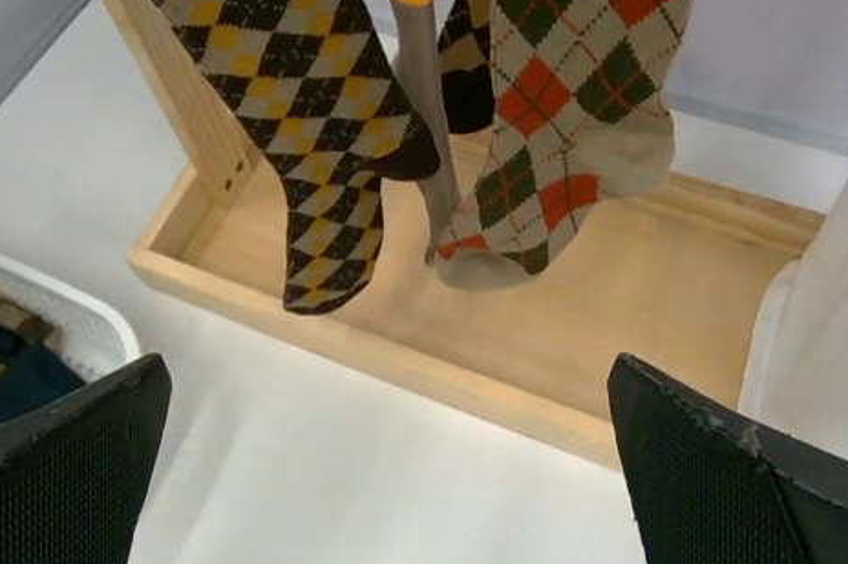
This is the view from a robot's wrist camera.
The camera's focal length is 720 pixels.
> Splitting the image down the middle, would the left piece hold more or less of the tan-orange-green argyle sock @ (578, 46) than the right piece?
less
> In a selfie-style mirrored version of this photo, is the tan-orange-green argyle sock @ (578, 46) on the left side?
yes
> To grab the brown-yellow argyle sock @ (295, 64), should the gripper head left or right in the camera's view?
left
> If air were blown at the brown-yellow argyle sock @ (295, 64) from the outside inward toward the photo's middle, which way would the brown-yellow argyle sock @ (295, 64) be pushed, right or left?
right
